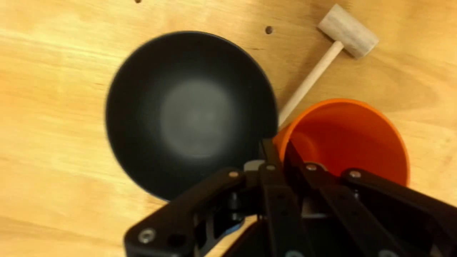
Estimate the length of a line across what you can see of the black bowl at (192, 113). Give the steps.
Physical size ≈ 16.8 cm
Opposite edges: (110, 142), (264, 74)
Size in the image = sqrt((264 - 110)^2 + (142 - 74)^2) = 168 px
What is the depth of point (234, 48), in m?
0.255
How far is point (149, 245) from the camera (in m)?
0.080
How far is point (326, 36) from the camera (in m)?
0.315
